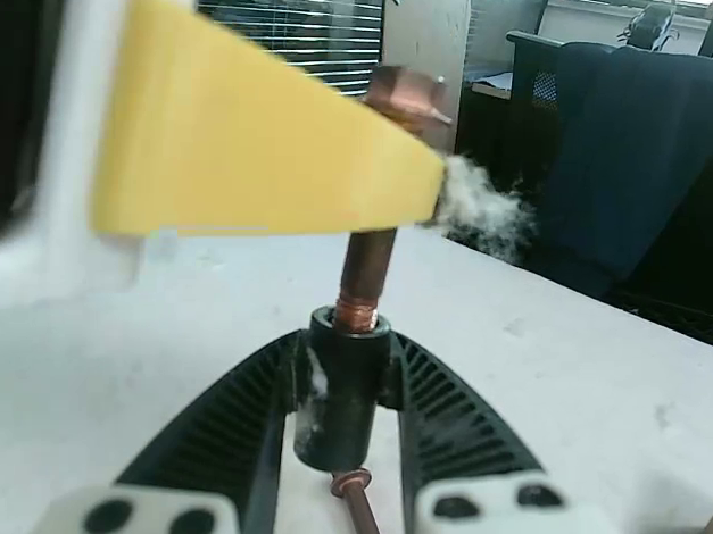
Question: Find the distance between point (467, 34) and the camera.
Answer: About 53.9 inches from the camera.

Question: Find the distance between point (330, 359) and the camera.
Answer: About 5.0 inches from the camera.

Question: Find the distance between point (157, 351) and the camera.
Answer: About 12.9 inches from the camera.

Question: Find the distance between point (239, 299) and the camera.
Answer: About 15.4 inches from the camera.

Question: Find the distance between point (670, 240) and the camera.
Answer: About 21.5 inches from the camera.

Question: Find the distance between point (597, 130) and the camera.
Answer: About 18.1 inches from the camera.

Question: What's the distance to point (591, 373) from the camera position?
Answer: Roughly 14.3 inches from the viewpoint.

